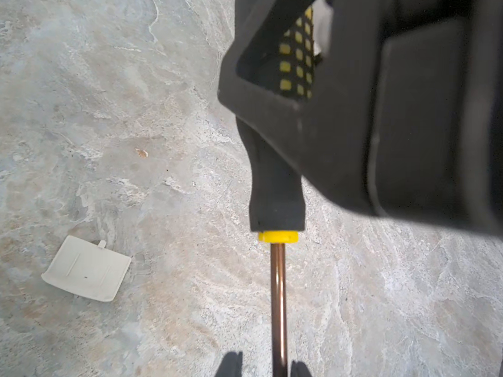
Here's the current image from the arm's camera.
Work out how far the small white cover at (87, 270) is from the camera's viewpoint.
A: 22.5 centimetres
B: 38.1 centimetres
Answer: A
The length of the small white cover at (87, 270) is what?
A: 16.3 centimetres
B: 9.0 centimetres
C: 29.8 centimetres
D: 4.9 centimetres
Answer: D
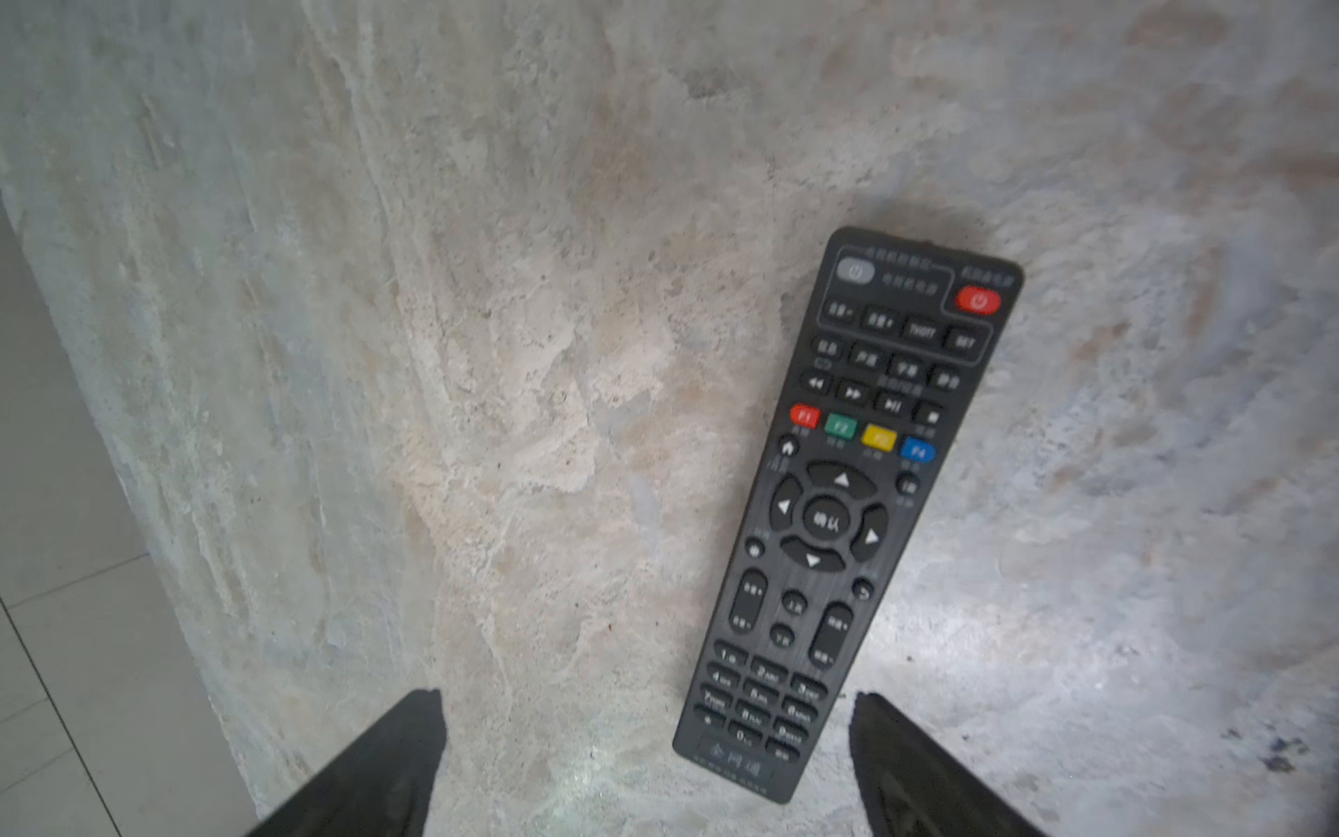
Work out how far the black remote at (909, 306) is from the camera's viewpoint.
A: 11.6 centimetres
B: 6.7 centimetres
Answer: A
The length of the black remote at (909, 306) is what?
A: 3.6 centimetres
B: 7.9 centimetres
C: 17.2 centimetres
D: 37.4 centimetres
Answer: C
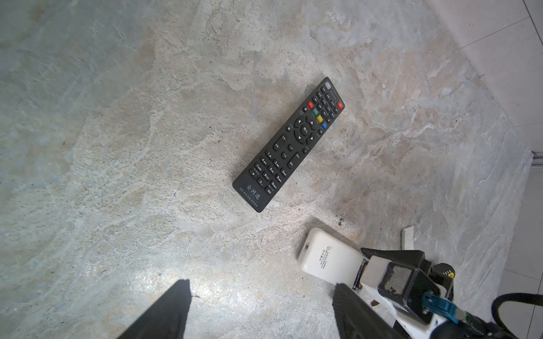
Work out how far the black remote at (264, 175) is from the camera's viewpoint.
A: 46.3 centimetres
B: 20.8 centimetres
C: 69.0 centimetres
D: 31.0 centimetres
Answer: B
